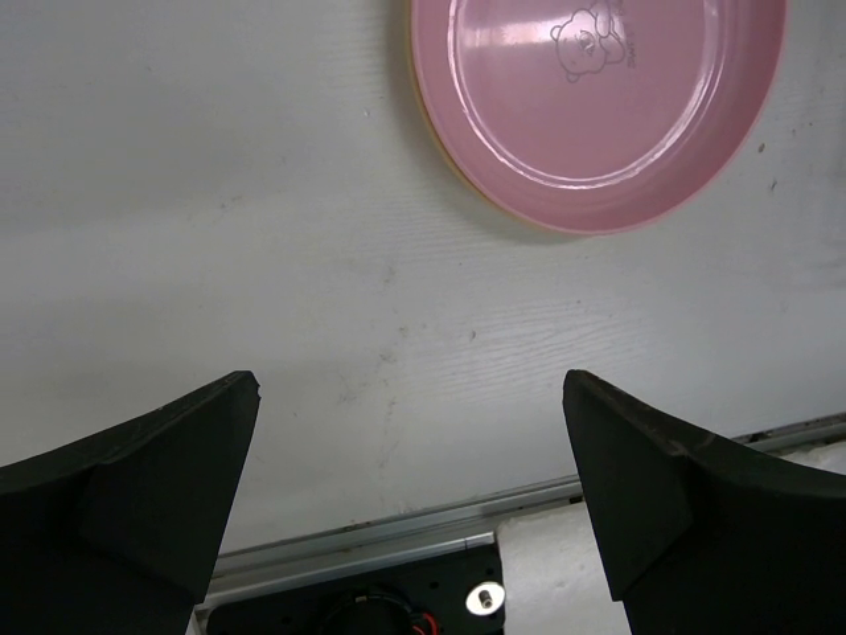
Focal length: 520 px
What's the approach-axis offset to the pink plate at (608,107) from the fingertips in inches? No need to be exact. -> 8 inches in the pointing direction.
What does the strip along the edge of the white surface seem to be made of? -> It seems to be made of metal.
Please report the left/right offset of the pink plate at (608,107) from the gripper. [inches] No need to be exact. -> 4 inches to the right, approximately.
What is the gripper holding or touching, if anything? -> Nothing, it's empty
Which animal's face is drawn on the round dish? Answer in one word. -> Bear
